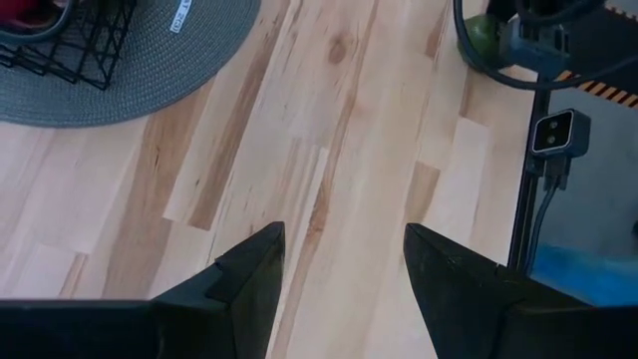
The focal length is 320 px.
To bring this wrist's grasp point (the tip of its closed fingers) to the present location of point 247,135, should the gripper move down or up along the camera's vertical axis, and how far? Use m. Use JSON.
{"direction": "up", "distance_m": 0.066}

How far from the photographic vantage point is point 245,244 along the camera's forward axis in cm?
8.6

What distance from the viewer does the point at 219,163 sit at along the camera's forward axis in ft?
1.011

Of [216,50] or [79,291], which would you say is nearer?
[79,291]

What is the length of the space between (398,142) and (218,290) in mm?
310

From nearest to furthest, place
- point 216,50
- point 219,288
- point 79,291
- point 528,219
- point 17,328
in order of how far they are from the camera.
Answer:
point 17,328 → point 219,288 → point 79,291 → point 216,50 → point 528,219

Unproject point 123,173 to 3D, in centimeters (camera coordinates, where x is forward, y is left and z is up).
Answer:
(29.0, 17.9, 0.9)

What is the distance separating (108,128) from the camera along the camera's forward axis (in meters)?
0.293

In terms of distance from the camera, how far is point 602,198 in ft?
4.188

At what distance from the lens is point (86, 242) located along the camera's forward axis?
0.908 ft

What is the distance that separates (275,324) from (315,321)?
0.123 ft

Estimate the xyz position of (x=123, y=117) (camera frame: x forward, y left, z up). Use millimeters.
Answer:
(296, 183, 60)

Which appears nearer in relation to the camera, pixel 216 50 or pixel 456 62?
pixel 216 50

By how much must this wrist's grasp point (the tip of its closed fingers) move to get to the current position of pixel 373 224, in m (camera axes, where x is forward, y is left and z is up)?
(0.220, -0.043, -0.024)

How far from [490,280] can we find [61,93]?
36.3cm

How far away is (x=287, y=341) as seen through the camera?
0.299 metres

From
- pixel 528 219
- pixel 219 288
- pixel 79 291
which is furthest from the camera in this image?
pixel 528 219

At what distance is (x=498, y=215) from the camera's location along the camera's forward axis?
359mm

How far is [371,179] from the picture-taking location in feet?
1.103

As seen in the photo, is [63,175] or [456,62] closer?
[63,175]

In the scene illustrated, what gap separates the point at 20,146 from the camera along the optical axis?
27.7cm

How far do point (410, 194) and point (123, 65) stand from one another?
1.018ft

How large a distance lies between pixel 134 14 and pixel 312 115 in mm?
198

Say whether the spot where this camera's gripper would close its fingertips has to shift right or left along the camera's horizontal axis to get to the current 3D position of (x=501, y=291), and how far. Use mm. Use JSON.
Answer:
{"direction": "right", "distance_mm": 25}

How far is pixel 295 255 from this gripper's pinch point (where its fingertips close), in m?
0.210

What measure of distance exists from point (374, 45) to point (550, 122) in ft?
0.701

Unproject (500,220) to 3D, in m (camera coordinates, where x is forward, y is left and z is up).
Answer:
(0.358, -0.201, -0.043)
